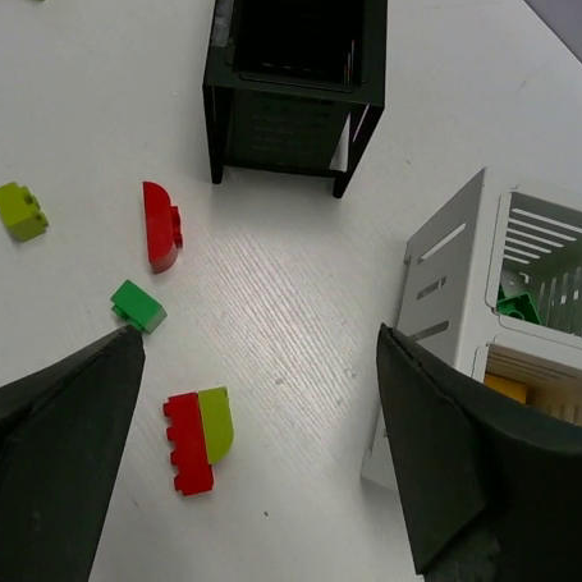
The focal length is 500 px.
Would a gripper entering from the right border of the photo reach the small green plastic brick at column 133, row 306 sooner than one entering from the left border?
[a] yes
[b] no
b
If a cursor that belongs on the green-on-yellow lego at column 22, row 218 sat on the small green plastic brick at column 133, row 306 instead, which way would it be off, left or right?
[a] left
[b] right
b
